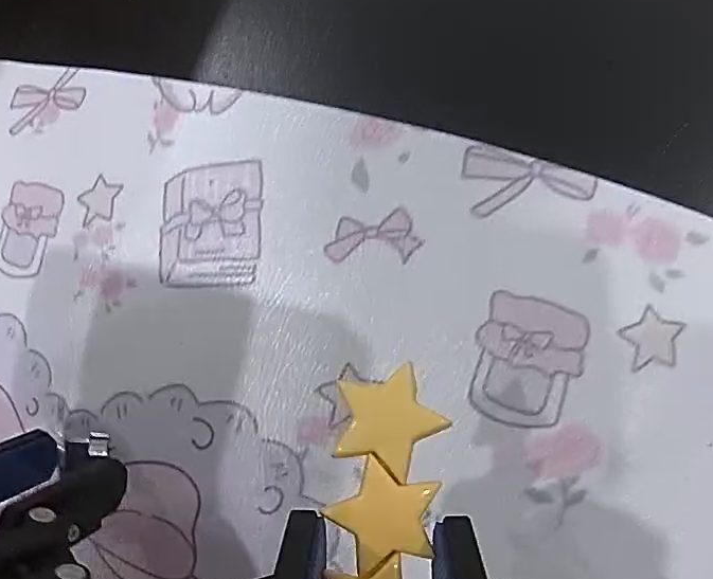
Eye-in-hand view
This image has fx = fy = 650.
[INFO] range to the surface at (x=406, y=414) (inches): 4.9
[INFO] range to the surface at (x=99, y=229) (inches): 8.8
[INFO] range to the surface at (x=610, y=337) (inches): 7.1
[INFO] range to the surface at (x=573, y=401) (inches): 7.1
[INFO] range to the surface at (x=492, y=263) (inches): 7.6
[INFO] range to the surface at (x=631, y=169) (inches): 7.4
